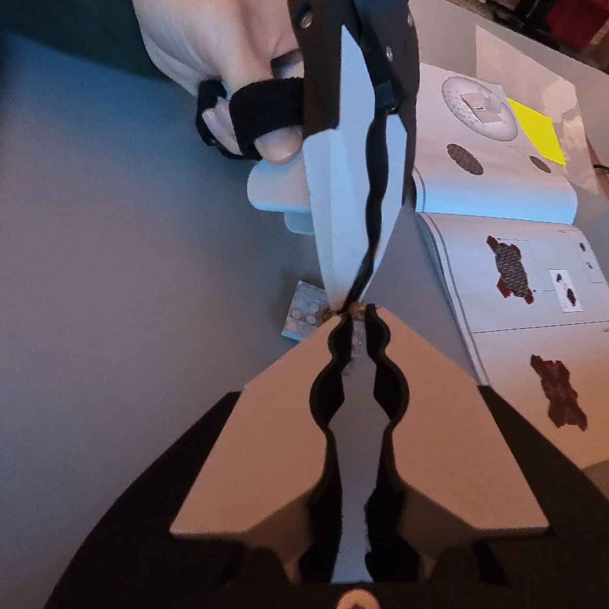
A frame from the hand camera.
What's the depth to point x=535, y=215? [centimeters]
31.9 centimeters
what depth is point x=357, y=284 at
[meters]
0.157 meters
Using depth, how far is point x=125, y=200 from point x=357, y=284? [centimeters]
13.6 centimeters
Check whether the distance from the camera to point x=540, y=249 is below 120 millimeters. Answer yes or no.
No
